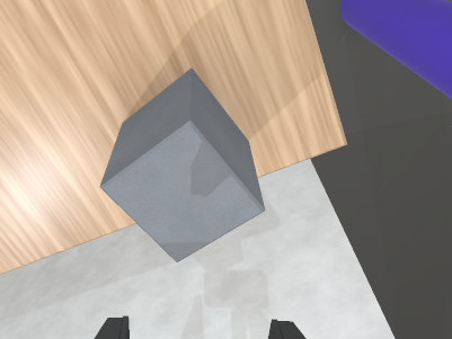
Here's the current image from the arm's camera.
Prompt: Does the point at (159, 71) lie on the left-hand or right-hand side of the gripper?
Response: Should be left.

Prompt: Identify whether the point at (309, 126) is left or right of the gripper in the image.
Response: For the point at (309, 126), it's right.

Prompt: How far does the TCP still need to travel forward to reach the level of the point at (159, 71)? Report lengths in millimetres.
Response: 114 mm ahead.

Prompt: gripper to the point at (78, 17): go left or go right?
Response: My answer: left.

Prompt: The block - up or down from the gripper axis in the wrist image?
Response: In the picture, up.

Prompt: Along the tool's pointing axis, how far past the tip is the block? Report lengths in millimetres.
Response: Approx. 44 mm.

